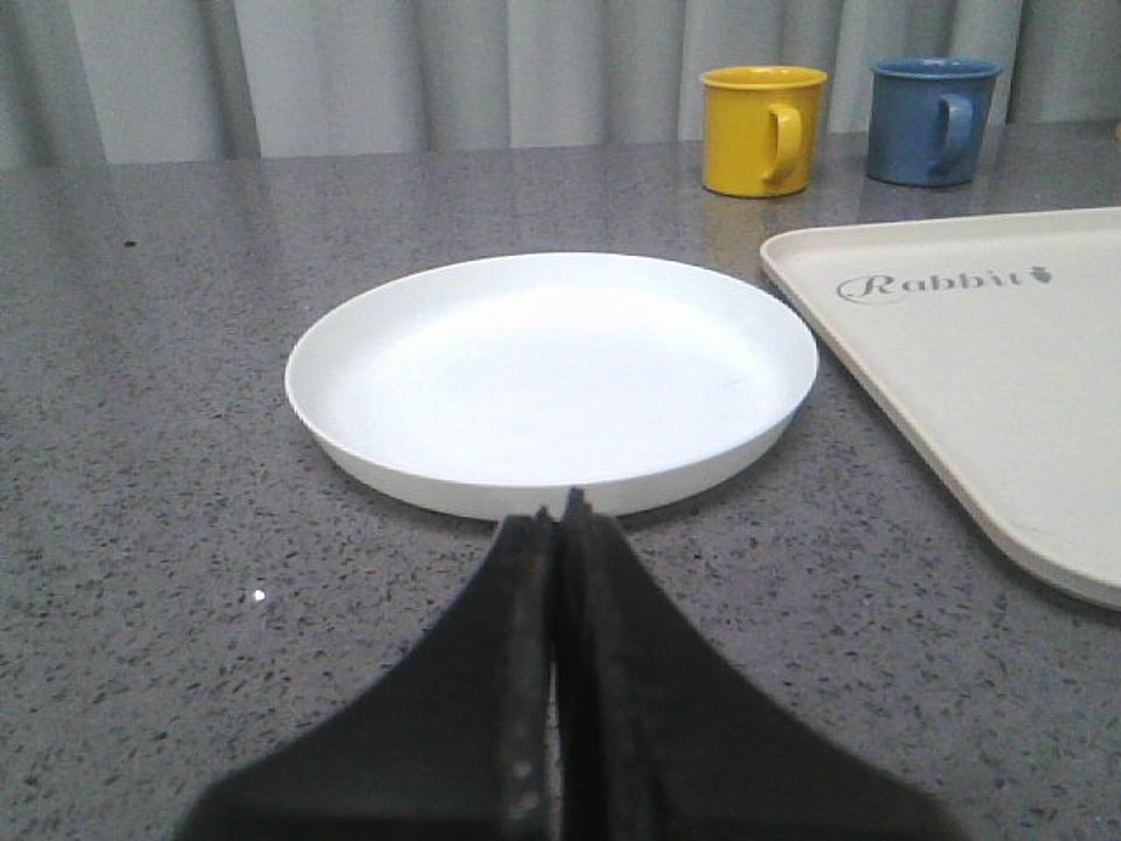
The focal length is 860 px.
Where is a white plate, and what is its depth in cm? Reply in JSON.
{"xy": [484, 386], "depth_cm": 32.4}
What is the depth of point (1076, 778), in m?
0.167
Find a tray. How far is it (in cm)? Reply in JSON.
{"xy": [978, 325], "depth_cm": 34.9}
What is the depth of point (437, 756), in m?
0.063
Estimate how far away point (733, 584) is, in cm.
22.1
